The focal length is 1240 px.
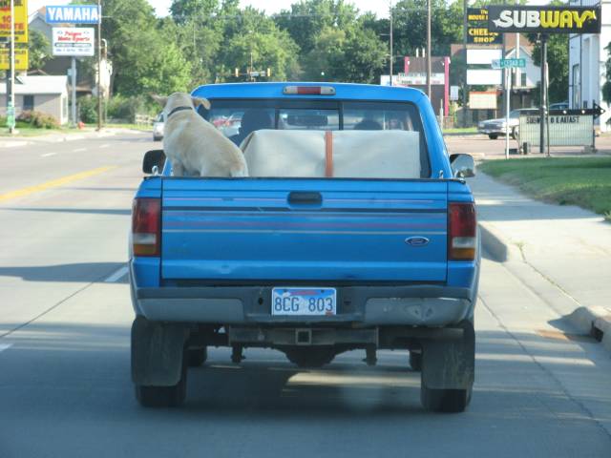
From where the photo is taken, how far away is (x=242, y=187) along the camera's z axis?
663 centimetres

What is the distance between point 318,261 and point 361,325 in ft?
1.48

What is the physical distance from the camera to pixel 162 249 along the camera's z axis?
6727 mm

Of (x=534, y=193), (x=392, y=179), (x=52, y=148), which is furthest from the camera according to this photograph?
(x=52, y=148)

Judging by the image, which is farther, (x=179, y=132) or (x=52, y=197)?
(x=52, y=197)

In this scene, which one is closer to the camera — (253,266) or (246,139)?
(253,266)

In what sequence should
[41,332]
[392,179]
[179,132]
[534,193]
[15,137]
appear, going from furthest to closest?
[15,137], [534,193], [41,332], [179,132], [392,179]

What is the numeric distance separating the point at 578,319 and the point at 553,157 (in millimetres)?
26407

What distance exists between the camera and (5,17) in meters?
68.8

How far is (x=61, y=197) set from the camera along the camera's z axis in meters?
25.4

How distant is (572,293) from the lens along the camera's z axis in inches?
506

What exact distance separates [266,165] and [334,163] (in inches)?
17.8

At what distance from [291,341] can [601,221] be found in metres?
12.6

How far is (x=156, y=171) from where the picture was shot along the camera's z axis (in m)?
8.64

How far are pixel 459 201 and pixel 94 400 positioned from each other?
2.71 metres

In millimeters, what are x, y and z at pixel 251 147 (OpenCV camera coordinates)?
(-358, -541, 8250)

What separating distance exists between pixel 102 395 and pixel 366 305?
2.10m

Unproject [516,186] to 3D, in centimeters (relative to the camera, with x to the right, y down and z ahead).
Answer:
(458, -92, 2694)

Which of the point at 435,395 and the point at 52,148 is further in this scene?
the point at 52,148

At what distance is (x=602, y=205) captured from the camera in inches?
798

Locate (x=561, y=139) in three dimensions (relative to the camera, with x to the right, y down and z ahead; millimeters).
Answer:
(8523, -2968, 41375)

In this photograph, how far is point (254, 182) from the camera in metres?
6.68

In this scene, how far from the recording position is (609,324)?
10312 mm
